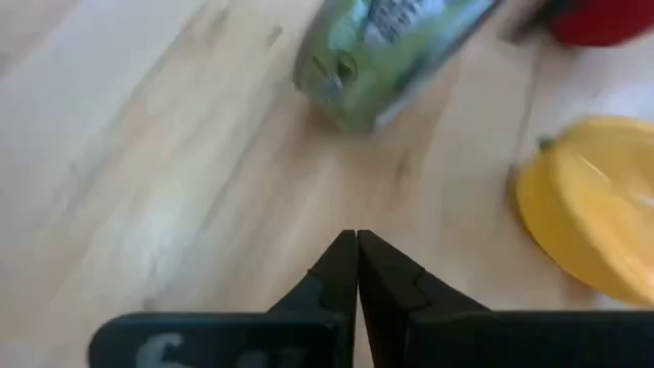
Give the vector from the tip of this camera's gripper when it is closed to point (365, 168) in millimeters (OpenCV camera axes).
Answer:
(7, -28, 45)

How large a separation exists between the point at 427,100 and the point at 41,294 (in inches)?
7.22

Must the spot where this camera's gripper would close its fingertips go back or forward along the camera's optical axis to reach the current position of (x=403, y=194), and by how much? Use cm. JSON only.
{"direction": "forward", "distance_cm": 4.6}

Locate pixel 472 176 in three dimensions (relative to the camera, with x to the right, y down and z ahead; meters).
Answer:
(0.072, -0.005, 0.166)

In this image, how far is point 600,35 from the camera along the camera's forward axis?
0.603 feet

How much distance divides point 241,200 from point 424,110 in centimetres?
10.2

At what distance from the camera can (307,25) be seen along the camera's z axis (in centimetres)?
17.0

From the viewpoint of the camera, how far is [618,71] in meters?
0.210

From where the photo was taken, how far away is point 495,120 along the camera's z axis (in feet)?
0.586

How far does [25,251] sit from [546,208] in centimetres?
19.8

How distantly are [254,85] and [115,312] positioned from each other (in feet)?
0.355

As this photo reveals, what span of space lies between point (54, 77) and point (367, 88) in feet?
0.430

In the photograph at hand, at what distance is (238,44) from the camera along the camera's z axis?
0.159 m

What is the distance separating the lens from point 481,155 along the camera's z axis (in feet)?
0.560

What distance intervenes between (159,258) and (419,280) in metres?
0.102

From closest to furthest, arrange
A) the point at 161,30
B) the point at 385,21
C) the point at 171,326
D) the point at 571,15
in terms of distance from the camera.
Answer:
the point at 171,326 → the point at 385,21 → the point at 161,30 → the point at 571,15

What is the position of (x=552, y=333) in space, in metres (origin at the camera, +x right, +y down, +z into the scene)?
(0.024, 0.016, 0.035)

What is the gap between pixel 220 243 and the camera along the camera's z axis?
13.3cm

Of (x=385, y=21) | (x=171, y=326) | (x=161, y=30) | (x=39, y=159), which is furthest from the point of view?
(x=161, y=30)

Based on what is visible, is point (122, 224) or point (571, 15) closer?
point (122, 224)

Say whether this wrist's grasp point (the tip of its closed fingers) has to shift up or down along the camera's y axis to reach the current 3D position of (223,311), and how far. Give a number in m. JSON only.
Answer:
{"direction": "down", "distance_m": 0.029}

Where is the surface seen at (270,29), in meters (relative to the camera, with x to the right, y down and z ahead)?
(-0.029, -0.079, 0.165)

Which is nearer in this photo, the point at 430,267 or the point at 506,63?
the point at 430,267

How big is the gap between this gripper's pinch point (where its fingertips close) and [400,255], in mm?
26

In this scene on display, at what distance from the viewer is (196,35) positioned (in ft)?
0.509

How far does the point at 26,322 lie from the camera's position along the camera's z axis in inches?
4.43
